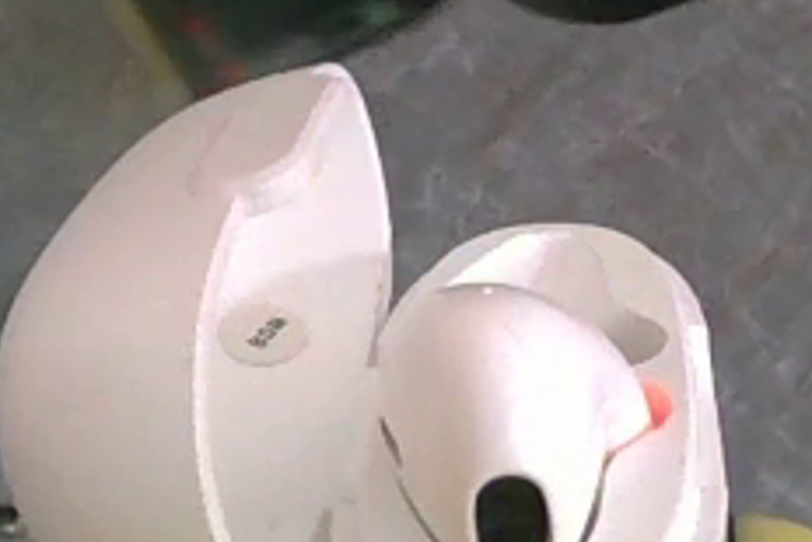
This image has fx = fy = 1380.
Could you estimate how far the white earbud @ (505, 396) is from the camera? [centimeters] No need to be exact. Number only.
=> 7
